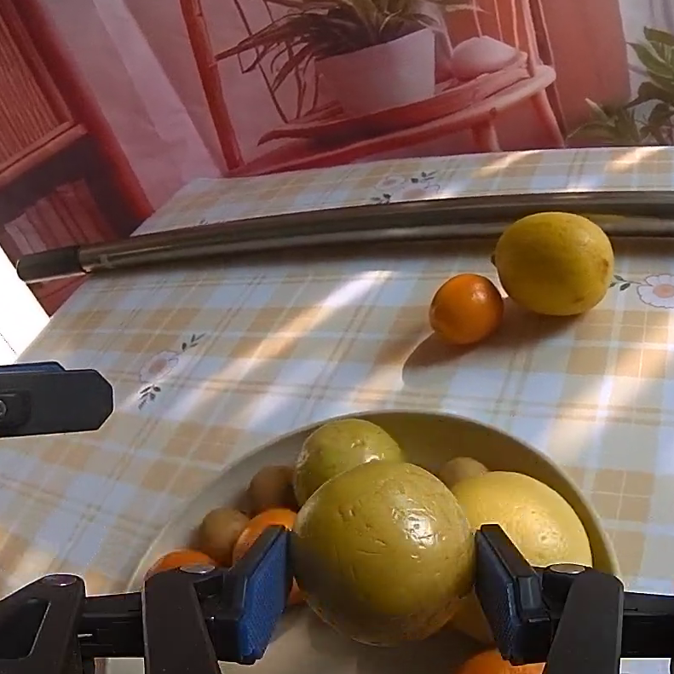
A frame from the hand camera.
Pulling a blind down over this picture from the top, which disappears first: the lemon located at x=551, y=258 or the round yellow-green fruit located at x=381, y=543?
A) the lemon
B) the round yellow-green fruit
A) the lemon
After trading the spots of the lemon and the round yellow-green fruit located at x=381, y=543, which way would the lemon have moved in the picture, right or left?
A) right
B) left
B) left
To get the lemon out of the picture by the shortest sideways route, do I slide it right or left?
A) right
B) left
A) right
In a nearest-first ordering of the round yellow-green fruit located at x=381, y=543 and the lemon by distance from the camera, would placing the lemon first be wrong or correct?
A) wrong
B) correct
A) wrong
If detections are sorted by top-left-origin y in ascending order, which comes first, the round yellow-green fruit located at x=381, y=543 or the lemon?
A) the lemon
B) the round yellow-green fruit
A) the lemon
